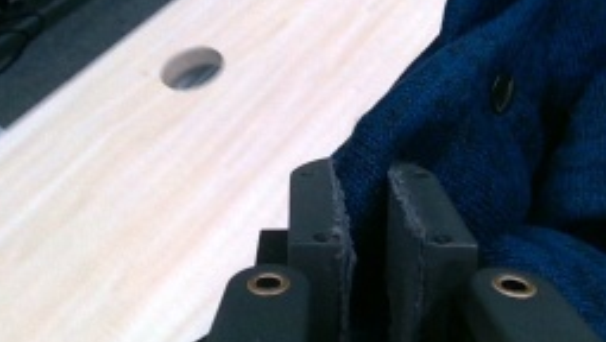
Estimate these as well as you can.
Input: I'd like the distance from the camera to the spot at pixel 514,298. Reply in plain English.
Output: Roughly 6.7 cm.
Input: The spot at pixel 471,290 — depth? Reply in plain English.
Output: It's about 6.9 cm away.
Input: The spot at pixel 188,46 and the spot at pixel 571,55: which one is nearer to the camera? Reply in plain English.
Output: The spot at pixel 571,55, it seems.
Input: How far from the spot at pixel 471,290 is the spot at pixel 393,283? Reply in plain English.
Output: It's about 2.2 cm.
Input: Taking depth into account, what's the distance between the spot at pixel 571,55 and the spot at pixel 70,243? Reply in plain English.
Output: Best guess: 28.9 cm.
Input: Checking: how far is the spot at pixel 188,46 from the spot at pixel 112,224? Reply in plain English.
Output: Straight line: 17.0 cm.
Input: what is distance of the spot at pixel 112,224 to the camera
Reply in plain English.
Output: I'd estimate 32.1 cm.
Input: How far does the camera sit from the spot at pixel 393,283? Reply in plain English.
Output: 8.9 cm, roughly.
